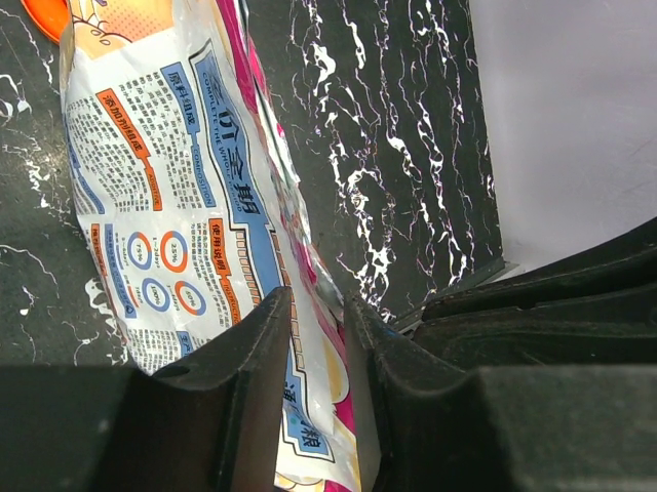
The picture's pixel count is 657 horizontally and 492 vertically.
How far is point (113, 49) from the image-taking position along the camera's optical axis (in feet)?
0.61

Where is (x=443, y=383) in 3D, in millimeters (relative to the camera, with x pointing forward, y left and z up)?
(68, -21, -23)

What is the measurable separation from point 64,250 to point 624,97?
24.64 inches

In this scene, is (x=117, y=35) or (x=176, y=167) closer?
(x=117, y=35)

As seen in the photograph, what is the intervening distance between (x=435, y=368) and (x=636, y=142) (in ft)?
1.81

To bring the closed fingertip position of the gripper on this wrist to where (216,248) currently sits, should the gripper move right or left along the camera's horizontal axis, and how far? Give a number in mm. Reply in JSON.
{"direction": "left", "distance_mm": 53}

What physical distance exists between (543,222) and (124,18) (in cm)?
61.3

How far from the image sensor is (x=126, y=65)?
0.619ft

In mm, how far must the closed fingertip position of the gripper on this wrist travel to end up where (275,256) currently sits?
45

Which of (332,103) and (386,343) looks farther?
(332,103)

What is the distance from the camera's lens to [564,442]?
0.099ft

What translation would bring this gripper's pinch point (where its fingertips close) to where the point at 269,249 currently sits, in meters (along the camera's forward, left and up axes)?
(0.039, 0.022, 0.018)

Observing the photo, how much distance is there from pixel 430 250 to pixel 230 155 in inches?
18.05

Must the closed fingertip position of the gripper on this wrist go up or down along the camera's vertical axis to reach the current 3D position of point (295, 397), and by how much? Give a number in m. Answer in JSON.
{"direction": "down", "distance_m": 0.058}

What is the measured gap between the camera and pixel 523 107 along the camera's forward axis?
0.57m

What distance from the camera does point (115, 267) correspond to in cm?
27.0

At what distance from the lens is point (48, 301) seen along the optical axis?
1.178 ft

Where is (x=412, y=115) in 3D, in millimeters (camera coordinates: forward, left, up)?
(538, -122, 180)

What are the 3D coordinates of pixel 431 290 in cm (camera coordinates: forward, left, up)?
(60.2, -16.6, -6.2)

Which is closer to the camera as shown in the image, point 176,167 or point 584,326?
point 584,326

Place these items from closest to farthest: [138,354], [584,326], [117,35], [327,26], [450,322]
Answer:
[584,326] → [450,322] → [117,35] → [138,354] → [327,26]

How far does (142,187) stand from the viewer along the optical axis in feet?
0.77

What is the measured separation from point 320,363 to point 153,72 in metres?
0.16

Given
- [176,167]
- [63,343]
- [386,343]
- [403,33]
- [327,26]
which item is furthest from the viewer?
[403,33]

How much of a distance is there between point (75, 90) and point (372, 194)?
14.51 inches

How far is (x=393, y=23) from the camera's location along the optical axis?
0.50 m

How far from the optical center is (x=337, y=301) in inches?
5.88
